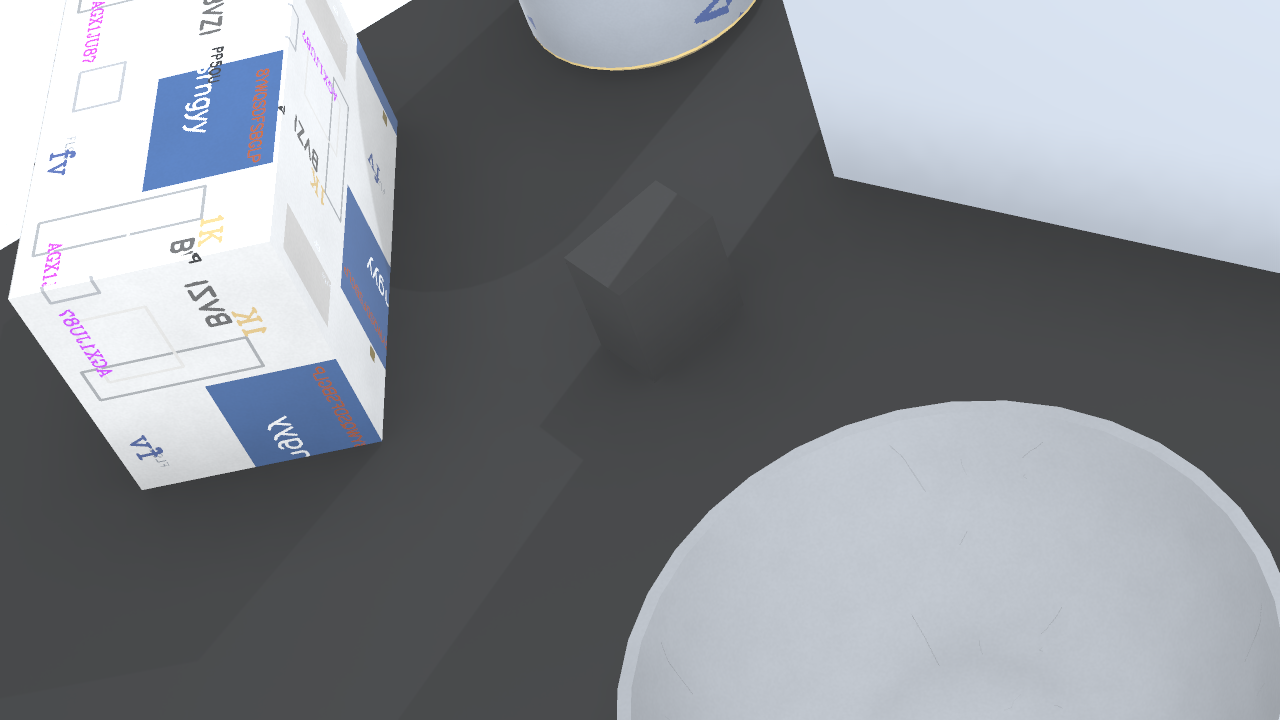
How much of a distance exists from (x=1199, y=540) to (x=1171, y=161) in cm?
10.9

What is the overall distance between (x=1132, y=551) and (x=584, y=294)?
16.0 cm

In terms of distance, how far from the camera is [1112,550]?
0.509 metres

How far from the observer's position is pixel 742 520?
0.516m

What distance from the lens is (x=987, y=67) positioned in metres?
0.565

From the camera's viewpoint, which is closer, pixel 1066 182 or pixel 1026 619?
pixel 1026 619

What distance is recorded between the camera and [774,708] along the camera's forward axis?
51.5 centimetres

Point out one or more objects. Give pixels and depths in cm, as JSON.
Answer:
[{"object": "box", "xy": [213, 231], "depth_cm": 56.1}]

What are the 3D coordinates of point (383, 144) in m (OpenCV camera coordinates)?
(-0.072, -0.061, 0.670)

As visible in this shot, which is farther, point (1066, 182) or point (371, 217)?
point (371, 217)

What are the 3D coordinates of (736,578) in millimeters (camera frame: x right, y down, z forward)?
(21, 48, 517)

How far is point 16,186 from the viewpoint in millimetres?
1798

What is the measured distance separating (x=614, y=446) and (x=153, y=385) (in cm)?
11.6

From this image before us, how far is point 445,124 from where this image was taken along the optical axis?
685 millimetres

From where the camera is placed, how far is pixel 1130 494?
19.77 inches

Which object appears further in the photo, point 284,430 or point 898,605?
point 284,430

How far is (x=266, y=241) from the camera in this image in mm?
555

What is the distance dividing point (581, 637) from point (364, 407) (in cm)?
9.0
